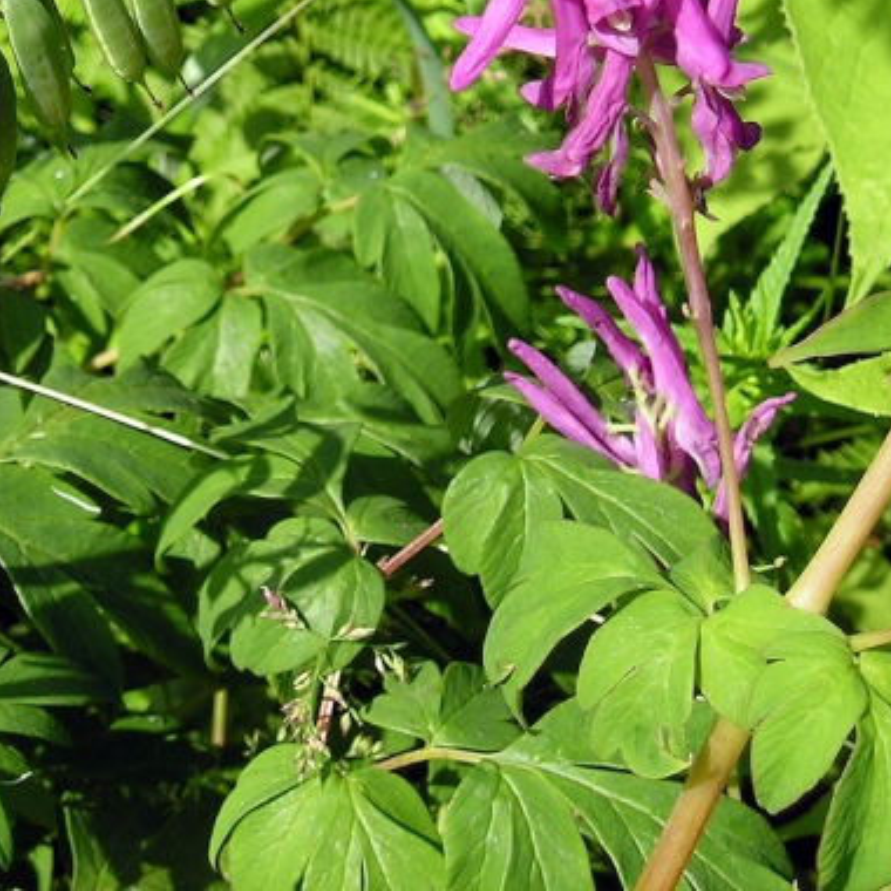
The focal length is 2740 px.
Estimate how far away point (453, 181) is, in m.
0.413
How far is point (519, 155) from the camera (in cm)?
41.4
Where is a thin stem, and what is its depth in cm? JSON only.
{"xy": [695, 298], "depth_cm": 29.3}
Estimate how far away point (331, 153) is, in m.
0.428
